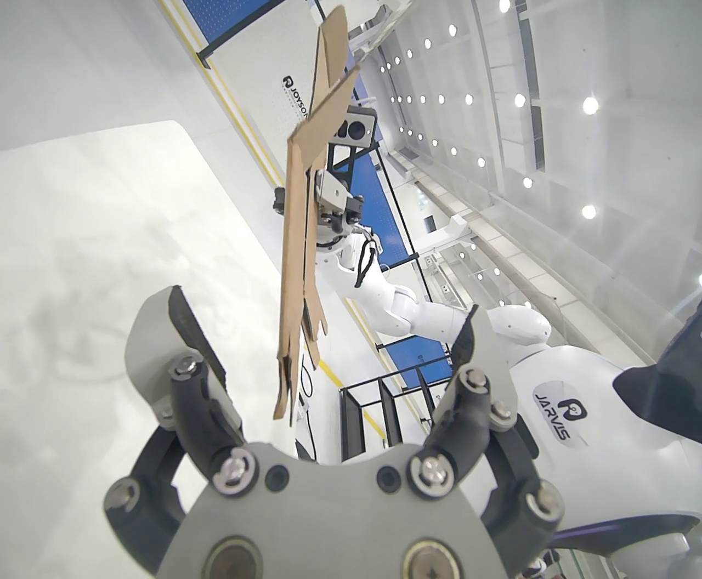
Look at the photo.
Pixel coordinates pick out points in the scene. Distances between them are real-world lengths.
distance the spot at pixel (606, 92) to the spot at pixel (135, 363): 4.41 m.
depth reading for the spot at pixel (596, 81): 2.52 m.
measured depth of the spot at pixel (342, 387): 2.45 m.
